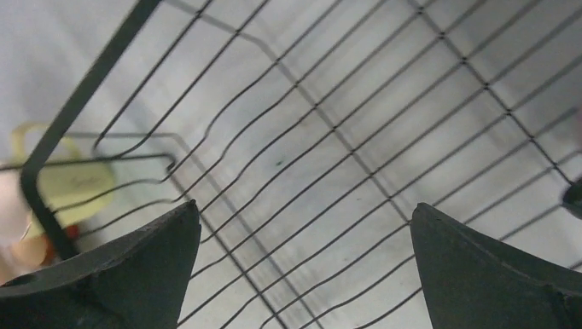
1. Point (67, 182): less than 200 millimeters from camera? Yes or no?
no
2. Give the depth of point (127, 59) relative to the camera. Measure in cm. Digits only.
42.4
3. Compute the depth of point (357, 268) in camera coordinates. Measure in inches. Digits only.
13.9
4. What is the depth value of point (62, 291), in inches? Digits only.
2.7
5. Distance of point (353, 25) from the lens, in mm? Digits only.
321
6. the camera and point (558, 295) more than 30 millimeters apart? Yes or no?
yes
